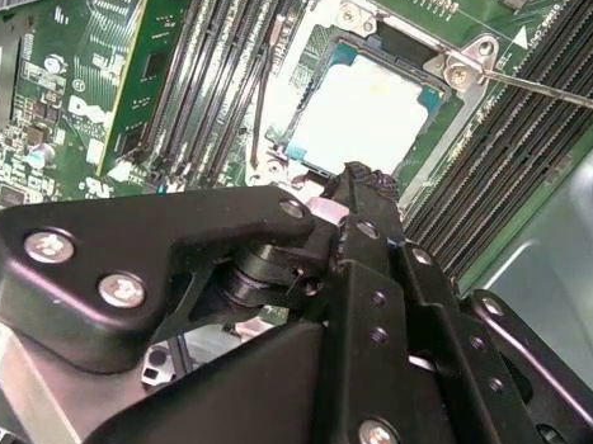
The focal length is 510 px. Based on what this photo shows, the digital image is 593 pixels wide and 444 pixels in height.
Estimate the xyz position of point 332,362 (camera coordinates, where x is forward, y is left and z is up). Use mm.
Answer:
(74, -5, -21)

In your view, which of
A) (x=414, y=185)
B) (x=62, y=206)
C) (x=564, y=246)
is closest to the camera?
(x=62, y=206)

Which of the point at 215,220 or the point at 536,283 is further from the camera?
the point at 536,283

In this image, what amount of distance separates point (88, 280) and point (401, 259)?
7.7cm

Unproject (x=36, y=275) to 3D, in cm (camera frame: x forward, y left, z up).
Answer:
(6.5, 3.3, -0.7)

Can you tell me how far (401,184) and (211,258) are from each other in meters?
0.140

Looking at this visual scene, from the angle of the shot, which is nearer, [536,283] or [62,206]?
[62,206]

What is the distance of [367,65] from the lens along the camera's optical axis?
18.8 cm

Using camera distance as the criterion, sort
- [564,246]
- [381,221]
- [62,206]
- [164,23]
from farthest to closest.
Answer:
1. [564,246]
2. [164,23]
3. [381,221]
4. [62,206]

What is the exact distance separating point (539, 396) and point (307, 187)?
0.453 feet

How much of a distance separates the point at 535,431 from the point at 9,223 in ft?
0.274

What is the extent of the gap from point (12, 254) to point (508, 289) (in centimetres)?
20.5

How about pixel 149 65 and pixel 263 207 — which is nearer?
pixel 263 207

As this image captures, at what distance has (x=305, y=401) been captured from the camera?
0.070 meters

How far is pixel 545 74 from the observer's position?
0.610ft

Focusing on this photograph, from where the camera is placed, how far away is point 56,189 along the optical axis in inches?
9.65

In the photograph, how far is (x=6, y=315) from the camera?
0.067 m

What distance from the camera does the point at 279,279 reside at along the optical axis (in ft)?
0.361

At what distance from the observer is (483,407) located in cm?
7.6

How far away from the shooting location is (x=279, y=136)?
0.693 ft

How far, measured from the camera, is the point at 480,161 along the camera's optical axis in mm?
209

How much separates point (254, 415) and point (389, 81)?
15.3 cm

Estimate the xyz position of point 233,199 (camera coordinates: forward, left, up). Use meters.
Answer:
(0.105, 0.013, 0.005)
